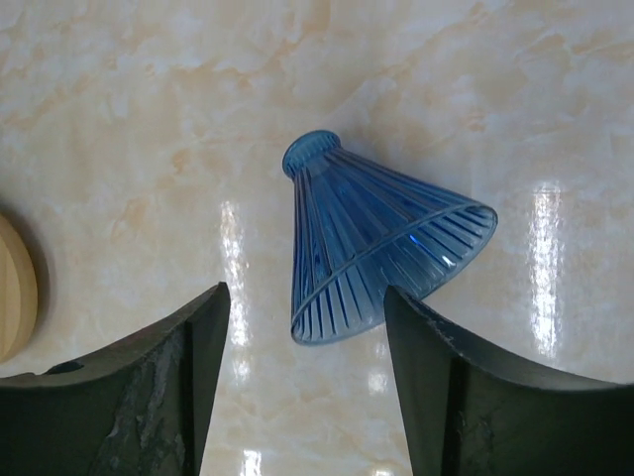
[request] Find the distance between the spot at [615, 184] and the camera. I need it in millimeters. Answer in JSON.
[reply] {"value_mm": 170}
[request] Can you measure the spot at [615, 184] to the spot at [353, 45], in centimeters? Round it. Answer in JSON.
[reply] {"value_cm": 14}
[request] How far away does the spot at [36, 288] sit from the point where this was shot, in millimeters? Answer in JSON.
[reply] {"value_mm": 260}
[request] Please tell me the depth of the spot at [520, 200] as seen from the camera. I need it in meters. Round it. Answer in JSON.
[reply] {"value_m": 0.18}
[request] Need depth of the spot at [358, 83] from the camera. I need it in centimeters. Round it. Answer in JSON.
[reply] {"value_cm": 20}
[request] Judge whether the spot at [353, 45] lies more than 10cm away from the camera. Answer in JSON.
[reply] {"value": true}
